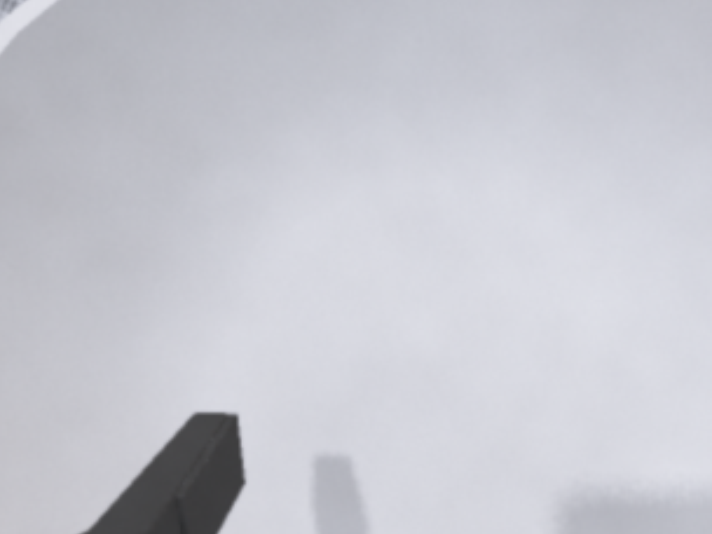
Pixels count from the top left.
1. Need depth of the bowl at <413, 338> from the camera. I need it in centimetres. Return JSON.
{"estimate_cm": 16.5}
2. distance from the spot at pixel <223, 237> to the spot at pixel <530, 256>, in centimetres? Return JSON.
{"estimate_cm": 6.4}
3. Please report the distance between the lens and the spot at pixel <656, 26>. I need it in centimetres. Return JSON.
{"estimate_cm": 13.7}
4. What's the camera depth reading for the spot at pixel <530, 256>, in centimetres? Return JSON.
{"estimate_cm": 16.1}
5. How far does the bowl at <413, 338> sit from the spot at pixel <560, 286>, in centimetres? Return JSON.
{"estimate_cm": 3.3}
6. Along the viewing direction, how far away is the spot at pixel <118, 19>, in centimetres? Return JSON.
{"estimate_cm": 14.5}
7. Tell me the distance from the viewpoint to the spot at pixel <223, 237>. I need it in centimetres. Return JSON.
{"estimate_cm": 16.9}
8. How far away does the spot at pixel <560, 286> sit from the point where this was shot, in centimetres? Return JSON.
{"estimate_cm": 16.1}
